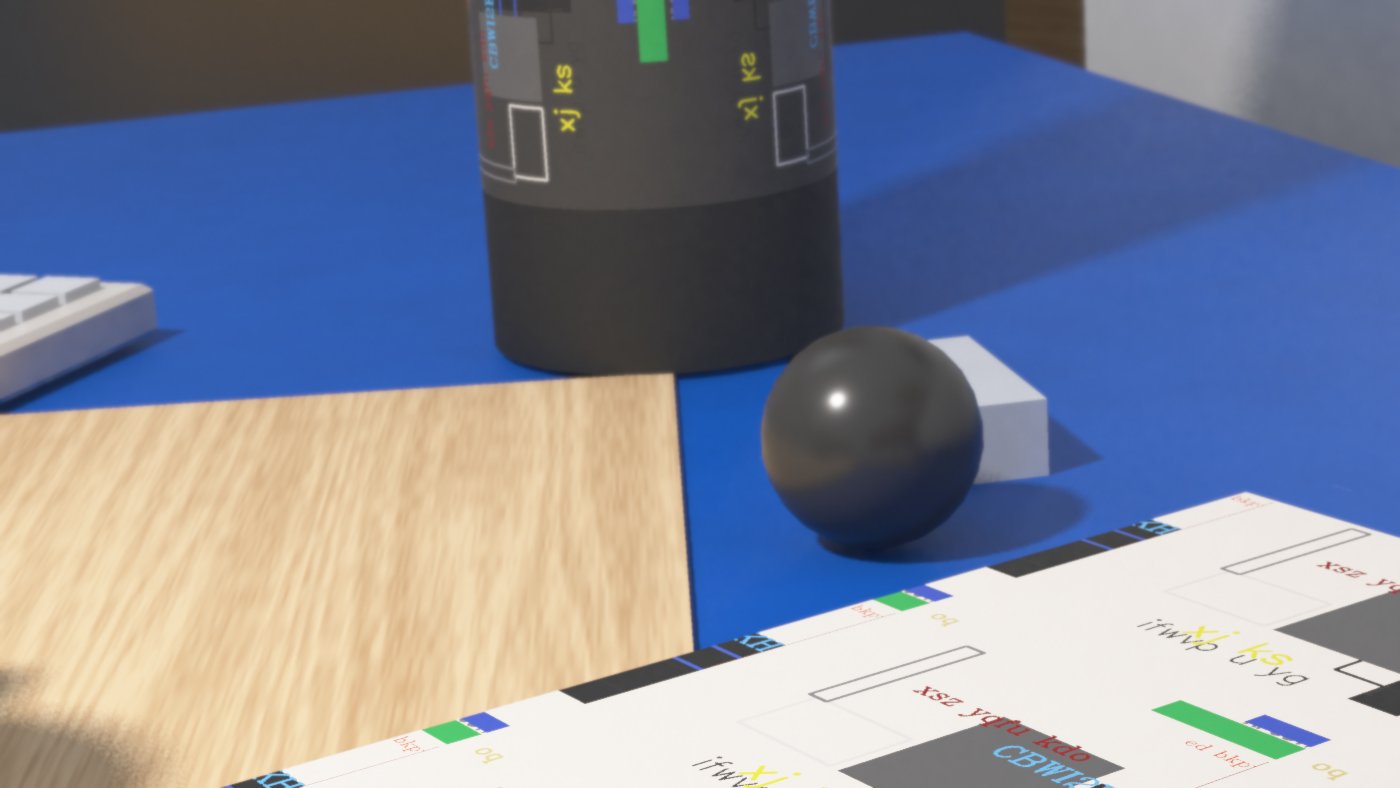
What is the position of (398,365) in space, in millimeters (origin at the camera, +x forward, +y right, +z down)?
(733, -75, -7)

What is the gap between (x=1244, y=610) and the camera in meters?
0.435

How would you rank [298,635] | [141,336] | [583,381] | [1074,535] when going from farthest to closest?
[141,336]
[583,381]
[1074,535]
[298,635]

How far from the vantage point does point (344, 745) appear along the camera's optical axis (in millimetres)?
483

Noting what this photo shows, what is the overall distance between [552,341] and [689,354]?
3.4 centimetres

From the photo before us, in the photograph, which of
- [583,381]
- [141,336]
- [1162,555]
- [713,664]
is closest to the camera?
[713,664]

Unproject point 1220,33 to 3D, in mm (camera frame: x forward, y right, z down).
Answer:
(1125, 198, -137)

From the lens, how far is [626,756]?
39.4 centimetres

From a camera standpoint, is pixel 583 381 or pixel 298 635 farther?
pixel 583 381

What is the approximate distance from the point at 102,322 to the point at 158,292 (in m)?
0.083

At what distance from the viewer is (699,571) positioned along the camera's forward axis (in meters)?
0.565

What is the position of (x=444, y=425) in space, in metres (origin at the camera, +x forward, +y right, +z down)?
(0.669, -0.058, 0.007)

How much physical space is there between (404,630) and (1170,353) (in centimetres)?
23.9

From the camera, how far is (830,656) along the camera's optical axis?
1.399 feet

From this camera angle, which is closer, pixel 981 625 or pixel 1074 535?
pixel 981 625

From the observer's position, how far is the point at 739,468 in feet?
2.066

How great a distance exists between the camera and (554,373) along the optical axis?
2.351 feet

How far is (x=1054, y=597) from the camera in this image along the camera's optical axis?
445 millimetres

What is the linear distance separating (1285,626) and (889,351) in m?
0.143

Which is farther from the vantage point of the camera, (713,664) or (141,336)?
(141,336)

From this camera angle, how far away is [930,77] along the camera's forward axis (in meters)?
1.110

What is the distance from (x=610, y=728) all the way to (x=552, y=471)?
227 millimetres

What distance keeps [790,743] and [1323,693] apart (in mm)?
73
